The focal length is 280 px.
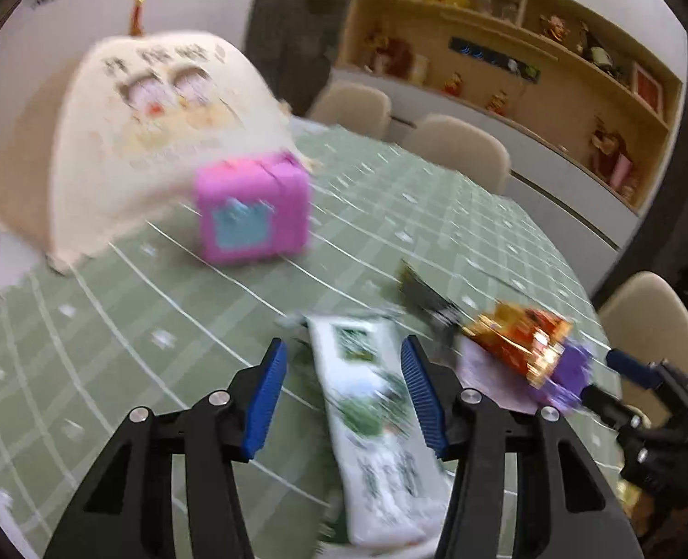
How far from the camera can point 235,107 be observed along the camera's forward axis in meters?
0.298

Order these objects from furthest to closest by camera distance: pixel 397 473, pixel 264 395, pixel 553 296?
1. pixel 553 296
2. pixel 397 473
3. pixel 264 395

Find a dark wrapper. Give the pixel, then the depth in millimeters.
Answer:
(428, 296), 238 millimeters

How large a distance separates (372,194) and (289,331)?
0.881 feet

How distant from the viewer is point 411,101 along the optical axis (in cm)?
107.3

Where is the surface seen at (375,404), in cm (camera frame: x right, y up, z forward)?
(1.6, -6.6, 13.7)

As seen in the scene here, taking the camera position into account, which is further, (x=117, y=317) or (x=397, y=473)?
(x=117, y=317)

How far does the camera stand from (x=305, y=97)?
4.507ft

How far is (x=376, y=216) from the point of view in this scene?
1.136 ft

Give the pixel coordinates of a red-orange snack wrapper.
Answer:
(514, 337)

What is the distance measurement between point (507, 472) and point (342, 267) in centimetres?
22.7

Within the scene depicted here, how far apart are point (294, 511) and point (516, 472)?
0.156 m

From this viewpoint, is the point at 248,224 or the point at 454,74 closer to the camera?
the point at 248,224

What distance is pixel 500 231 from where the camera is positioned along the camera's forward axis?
425mm

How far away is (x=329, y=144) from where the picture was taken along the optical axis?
54.3 cm

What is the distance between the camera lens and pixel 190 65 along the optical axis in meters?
0.239

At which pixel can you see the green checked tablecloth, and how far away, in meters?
[116, 332], 0.153 meters

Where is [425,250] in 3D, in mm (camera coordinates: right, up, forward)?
(93, 33, 313)

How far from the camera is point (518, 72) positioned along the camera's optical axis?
2.899 ft

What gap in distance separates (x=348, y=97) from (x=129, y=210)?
112.0 cm
